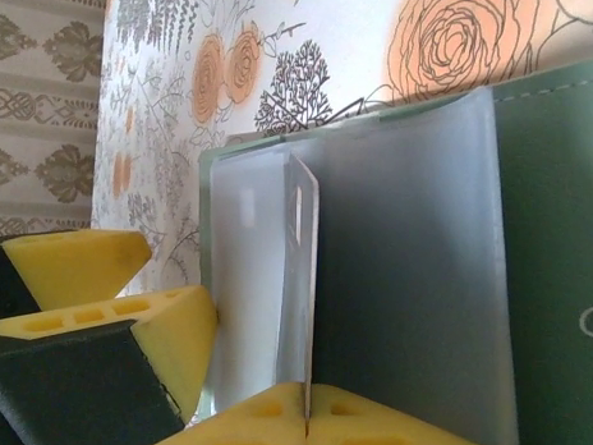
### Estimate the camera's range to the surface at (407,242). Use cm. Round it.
10 cm

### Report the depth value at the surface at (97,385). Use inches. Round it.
5 in

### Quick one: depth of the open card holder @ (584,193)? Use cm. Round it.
7 cm

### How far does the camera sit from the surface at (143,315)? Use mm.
138 mm

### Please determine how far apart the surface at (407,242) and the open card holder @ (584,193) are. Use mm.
34 mm

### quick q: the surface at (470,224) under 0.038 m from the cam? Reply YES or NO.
NO

